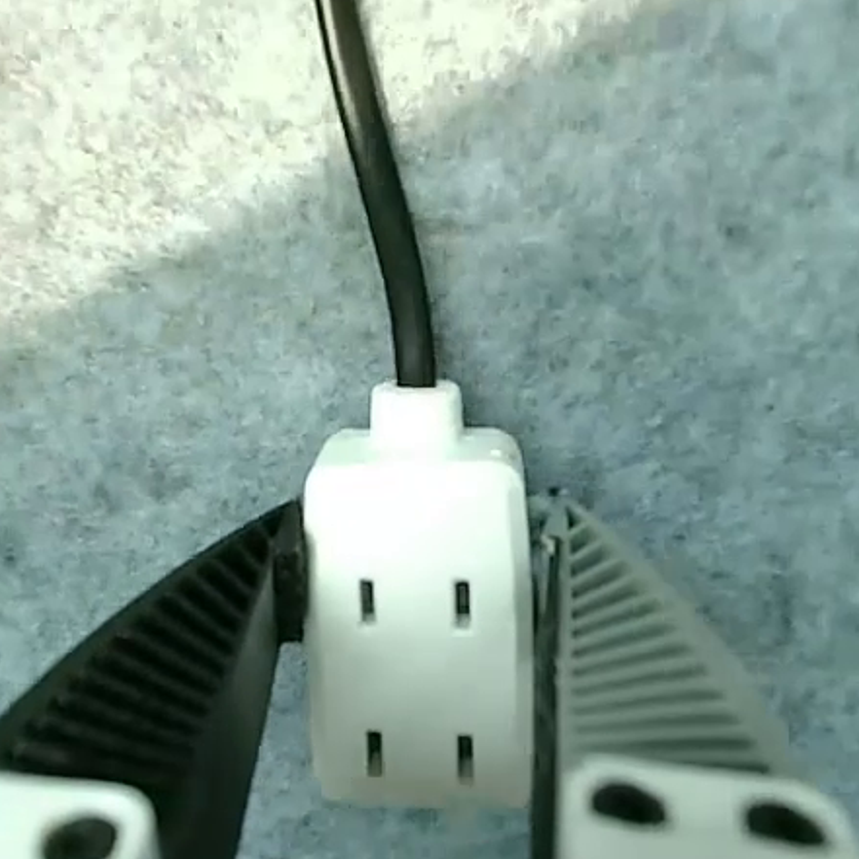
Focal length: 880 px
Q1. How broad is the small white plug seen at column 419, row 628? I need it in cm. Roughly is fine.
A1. 3 centimetres.

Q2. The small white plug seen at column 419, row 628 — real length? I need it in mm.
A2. 55 millimetres.

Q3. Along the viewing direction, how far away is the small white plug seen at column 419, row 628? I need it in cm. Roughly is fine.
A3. 11 centimetres.

